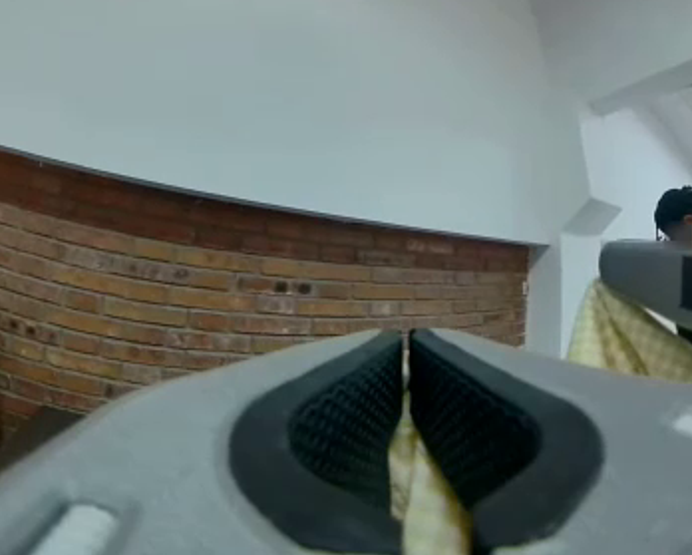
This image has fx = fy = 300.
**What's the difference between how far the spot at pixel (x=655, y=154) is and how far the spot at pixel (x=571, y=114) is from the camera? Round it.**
approx. 90 cm

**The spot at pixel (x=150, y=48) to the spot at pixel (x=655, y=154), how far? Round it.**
approx. 400 cm

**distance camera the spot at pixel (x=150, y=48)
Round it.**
approx. 61 cm

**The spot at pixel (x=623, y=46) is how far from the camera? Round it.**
approx. 73 cm

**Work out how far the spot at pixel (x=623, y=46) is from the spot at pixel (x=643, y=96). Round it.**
approx. 27 cm

